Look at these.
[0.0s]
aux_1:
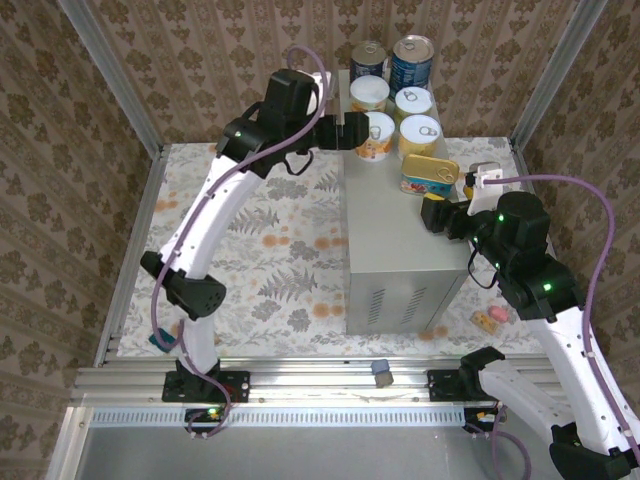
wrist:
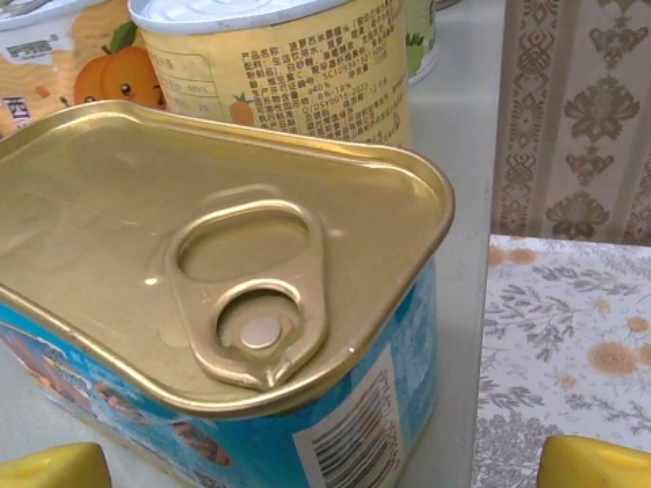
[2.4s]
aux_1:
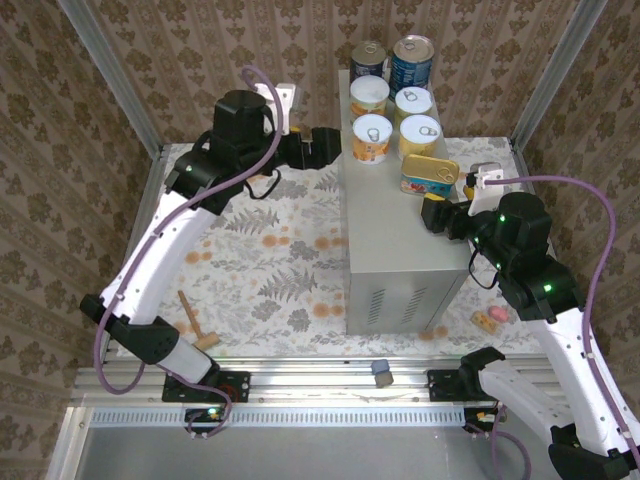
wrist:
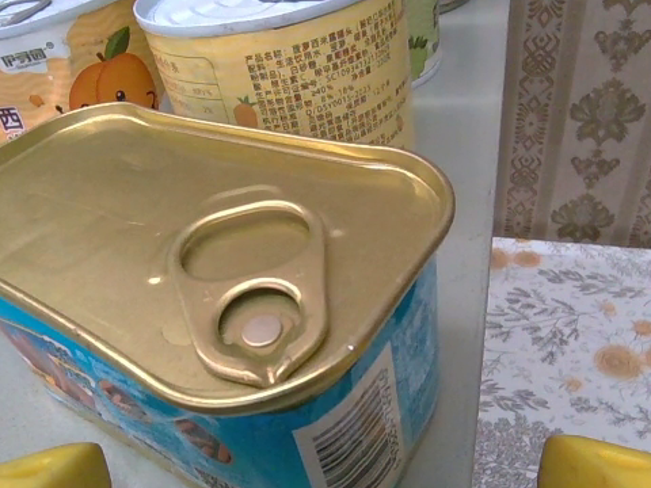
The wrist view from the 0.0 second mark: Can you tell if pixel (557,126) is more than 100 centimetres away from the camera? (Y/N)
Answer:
N
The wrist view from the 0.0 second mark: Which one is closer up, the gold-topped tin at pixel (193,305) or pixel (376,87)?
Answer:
gold-topped tin at pixel (193,305)
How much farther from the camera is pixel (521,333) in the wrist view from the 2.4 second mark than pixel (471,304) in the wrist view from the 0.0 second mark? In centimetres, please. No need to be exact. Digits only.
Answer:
42
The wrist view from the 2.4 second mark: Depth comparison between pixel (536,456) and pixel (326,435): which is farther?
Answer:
pixel (536,456)
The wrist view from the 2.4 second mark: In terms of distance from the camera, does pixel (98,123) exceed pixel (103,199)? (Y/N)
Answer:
Y
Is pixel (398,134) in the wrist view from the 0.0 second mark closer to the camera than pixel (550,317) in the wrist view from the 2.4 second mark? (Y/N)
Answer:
Y
